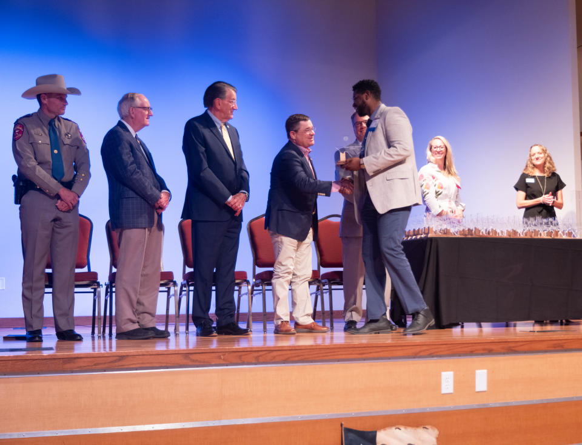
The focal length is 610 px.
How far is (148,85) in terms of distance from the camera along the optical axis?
7121mm

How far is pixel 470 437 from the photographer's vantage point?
2861 mm

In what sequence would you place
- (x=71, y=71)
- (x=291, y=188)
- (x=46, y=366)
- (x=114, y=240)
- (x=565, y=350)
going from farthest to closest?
(x=71, y=71), (x=114, y=240), (x=291, y=188), (x=565, y=350), (x=46, y=366)

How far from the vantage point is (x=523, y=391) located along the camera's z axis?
300 cm

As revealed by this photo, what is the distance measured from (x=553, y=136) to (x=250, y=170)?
340 cm

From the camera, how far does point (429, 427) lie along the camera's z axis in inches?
109

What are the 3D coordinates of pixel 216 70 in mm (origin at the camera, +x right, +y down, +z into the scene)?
(-906, -1834, 7387)

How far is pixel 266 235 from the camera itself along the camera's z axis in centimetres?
524

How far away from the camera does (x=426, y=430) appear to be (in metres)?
2.74

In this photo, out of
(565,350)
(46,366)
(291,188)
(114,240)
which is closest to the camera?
(46,366)

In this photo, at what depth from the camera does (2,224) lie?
6559 mm

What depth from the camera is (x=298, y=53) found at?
25.8 feet

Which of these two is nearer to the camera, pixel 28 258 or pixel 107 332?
pixel 28 258

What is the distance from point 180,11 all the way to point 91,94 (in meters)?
1.50

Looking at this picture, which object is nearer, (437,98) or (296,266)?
(296,266)

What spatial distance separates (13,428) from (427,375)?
1783 millimetres

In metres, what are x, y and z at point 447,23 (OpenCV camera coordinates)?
(1.89, -2.40, 7.36)

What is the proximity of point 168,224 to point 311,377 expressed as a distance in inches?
183

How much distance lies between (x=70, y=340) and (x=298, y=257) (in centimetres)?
147

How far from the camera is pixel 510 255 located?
4309 mm

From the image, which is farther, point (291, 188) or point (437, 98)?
point (437, 98)

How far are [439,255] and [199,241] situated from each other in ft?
5.26

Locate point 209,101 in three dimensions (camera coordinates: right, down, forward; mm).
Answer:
(-498, -737, 3729)
